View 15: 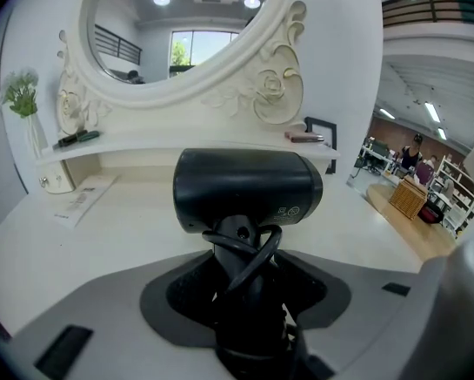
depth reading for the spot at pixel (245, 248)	8.6 centimeters.
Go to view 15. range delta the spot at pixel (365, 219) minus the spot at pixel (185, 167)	8.8 centimeters.
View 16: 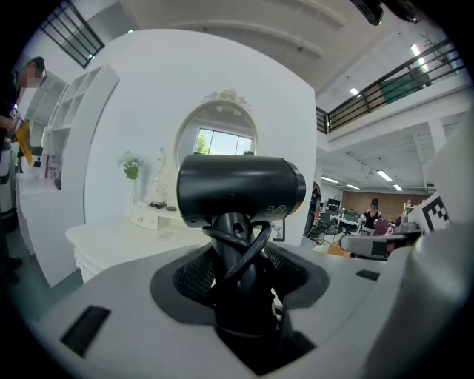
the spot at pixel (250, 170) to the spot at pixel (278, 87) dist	94.4 centimeters.
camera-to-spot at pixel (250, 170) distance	10.6 centimeters.
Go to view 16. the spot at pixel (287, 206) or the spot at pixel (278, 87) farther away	The spot at pixel (278, 87).
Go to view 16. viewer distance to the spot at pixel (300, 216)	68.9 centimeters.
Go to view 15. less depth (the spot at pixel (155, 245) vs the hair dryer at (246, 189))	The hair dryer at (246, 189).
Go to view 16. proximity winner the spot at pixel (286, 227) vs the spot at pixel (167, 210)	The spot at pixel (167, 210).
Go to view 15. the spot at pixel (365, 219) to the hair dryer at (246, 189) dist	26.4 centimeters.
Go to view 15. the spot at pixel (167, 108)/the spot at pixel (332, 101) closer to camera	The spot at pixel (167, 108).
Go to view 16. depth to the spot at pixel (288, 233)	67.4 centimeters.
